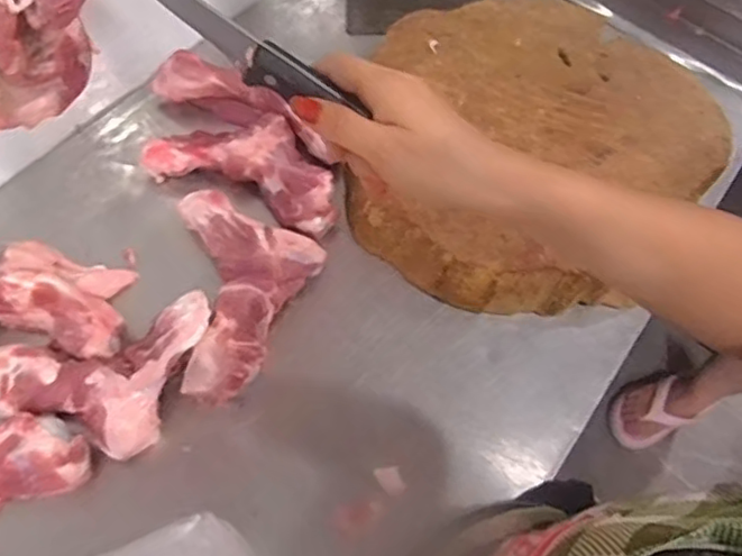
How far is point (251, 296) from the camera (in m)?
0.80
